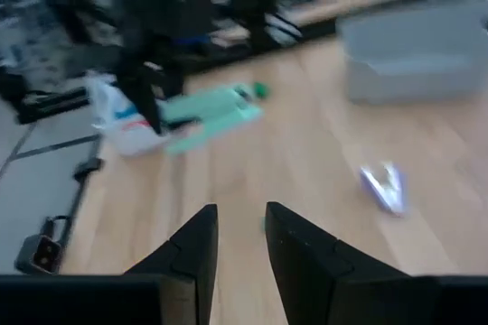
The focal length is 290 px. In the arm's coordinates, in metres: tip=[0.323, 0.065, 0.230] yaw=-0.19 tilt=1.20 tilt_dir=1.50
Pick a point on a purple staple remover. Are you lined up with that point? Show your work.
Purple staple remover: pixel (386, 192)
Where the gripper would land if lowered straight down: below the image
Gap right in the image ≈ 0.132 m
Gap up in the image ≈ 0.153 m
Image right, in the arm's axes = (cos(yaw), sin(yaw)) = (cos(-0.19), sin(-0.19)) = (0.982, -0.189)
Image up, in the arm's axes = (-sin(yaw), cos(yaw)) = (0.189, 0.982)
Move = gap right × image right + gap up × image up = 0.132 × (0.982, -0.189) + 0.153 × (0.189, 0.982) = (0.159, 0.125) m
Goal = tip + move = (0.323, 0.065) + (0.159, 0.125) = (0.482, 0.190) m
Length of the move = √(0.159² + 0.125²) = 0.202 m
Lined up (within 0.02 m)? 0.202 ≥ 0.02, so no
